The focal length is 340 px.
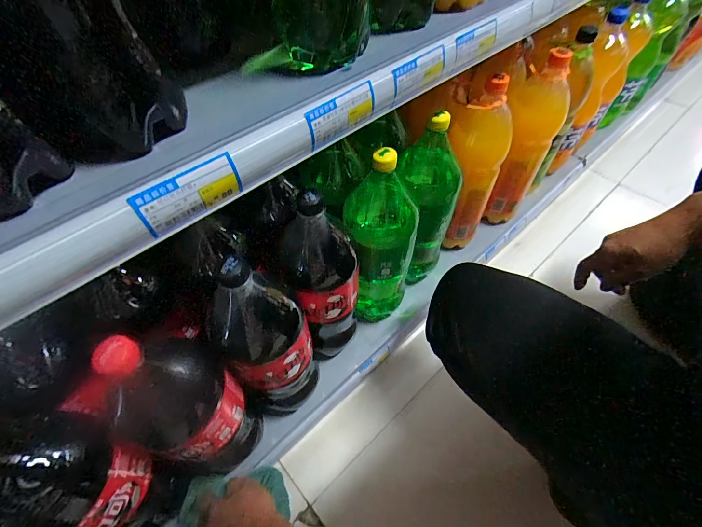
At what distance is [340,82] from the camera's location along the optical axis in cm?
28.8

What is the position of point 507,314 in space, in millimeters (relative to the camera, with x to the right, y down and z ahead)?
(226, 74, 497)

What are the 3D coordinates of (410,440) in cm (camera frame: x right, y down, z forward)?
(11.6, 34.8, 67.5)

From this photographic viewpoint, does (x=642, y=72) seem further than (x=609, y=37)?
Yes

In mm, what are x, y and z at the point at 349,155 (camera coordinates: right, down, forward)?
(-2, -153, 487)

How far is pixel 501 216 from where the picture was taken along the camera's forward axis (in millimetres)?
724

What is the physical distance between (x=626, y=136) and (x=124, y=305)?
1.544 m

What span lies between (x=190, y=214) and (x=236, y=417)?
0.258 meters

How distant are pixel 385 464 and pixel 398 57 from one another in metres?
0.655

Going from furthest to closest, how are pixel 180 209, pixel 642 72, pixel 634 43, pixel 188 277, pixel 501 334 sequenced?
pixel 642 72
pixel 634 43
pixel 501 334
pixel 188 277
pixel 180 209

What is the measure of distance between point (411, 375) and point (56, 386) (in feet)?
1.915

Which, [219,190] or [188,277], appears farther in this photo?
[188,277]

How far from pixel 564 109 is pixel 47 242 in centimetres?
67.3

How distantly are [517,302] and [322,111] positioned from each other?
0.384 metres

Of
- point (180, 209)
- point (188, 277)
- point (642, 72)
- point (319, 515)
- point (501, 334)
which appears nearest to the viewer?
point (180, 209)

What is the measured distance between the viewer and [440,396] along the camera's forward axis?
71.5cm

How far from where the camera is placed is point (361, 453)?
649 millimetres

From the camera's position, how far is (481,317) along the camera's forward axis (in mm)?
507

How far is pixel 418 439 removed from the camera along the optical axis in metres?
0.676

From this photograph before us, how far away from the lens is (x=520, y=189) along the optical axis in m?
0.657

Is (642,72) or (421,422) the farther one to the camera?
(642,72)

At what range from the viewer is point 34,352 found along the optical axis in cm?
33.7

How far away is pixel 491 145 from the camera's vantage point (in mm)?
526
